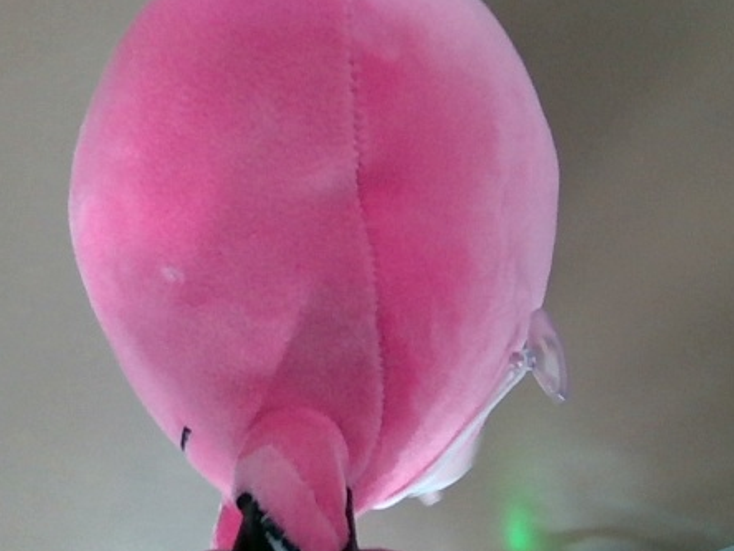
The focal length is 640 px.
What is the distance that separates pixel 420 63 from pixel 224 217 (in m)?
0.06

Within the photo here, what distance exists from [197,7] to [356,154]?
0.06 meters

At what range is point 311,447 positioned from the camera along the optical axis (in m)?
0.14

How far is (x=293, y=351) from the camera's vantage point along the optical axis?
0.493 feet

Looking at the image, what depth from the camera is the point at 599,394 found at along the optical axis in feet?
2.24

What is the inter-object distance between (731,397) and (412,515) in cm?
48.4

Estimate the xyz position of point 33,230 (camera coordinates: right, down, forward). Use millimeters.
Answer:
(-307, -41, 577)

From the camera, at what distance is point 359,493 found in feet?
0.49

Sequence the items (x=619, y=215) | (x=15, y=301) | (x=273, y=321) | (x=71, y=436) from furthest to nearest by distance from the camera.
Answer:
(x=71, y=436) → (x=15, y=301) → (x=619, y=215) → (x=273, y=321)

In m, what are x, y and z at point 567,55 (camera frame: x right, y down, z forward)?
(0.128, -0.140, 0.413)

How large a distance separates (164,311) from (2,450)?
95.9cm

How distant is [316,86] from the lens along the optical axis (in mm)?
147

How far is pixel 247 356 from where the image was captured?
5.91 inches

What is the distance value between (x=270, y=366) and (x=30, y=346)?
679 mm

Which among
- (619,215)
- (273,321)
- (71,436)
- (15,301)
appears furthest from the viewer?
(71,436)

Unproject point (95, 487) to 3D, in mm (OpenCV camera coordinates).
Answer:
(-435, 338, 996)

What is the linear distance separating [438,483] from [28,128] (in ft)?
1.34

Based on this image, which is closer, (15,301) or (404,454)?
(404,454)

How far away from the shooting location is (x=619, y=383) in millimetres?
664

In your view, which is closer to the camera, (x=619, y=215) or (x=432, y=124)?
(x=432, y=124)

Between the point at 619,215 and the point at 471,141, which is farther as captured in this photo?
the point at 619,215

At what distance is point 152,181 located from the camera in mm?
154

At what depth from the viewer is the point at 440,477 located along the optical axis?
306mm
